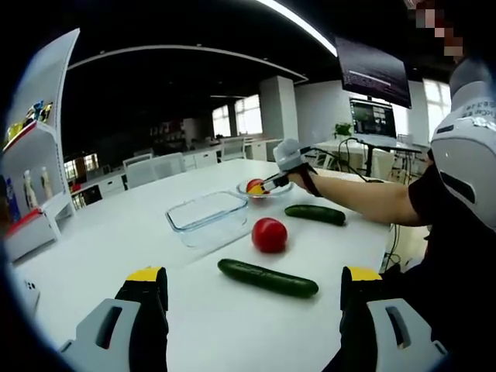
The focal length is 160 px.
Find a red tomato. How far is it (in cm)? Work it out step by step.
Location: (269, 232)
Edge pixels: (252, 235), (287, 235)
Size in pixels = 287 - 252 = 35 px
Actual size ≈ 6.6 cm
Distance = focal length · actual size / size in pixels = 160 · 6.6 / 35 = 30.2 cm
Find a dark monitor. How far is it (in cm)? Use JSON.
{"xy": [366, 77], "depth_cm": 55.1}
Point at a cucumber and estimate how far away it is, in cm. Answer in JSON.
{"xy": [281, 283], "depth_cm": 19.9}
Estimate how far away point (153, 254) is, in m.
0.30
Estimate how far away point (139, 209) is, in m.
0.55
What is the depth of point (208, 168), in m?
1.15
